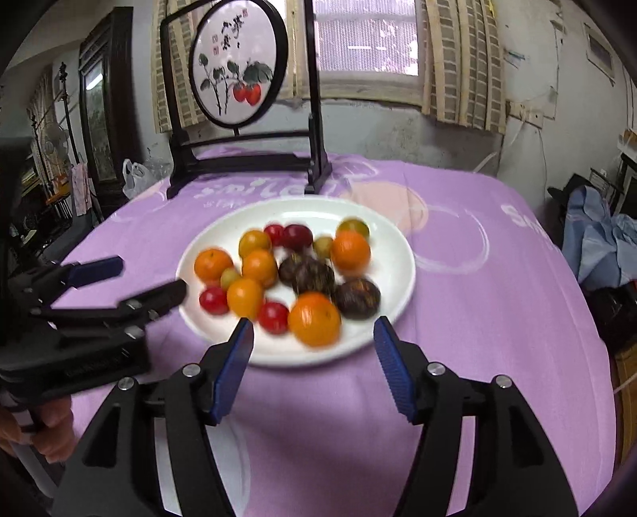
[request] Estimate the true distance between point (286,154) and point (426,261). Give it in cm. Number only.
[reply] 33.0
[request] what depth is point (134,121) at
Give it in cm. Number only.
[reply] 107.3
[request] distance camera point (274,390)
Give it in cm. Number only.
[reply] 17.3
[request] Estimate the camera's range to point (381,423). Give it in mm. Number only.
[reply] 147
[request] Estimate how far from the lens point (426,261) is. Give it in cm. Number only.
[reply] 26.9
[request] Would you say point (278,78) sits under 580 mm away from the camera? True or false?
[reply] True.
